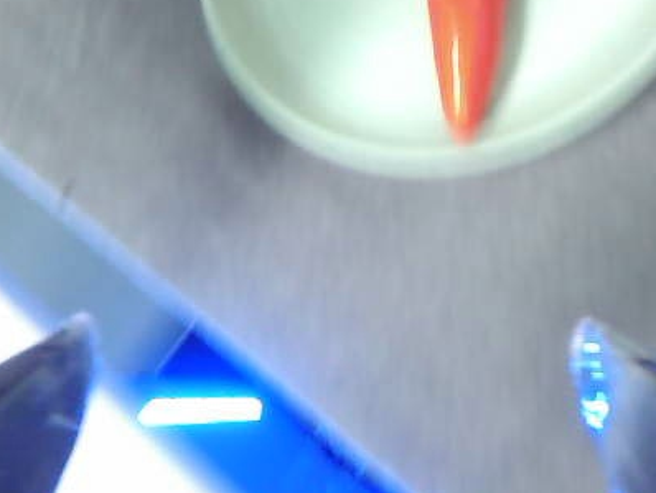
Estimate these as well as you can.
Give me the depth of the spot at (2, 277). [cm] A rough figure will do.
Approximately 35 cm

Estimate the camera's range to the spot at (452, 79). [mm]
Approximately 269 mm

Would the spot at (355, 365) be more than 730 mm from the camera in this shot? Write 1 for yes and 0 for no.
0

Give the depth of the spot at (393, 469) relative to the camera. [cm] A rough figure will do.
Approximately 29 cm

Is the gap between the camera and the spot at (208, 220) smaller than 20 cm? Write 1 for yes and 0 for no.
0

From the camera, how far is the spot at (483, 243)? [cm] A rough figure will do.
Approximately 28 cm

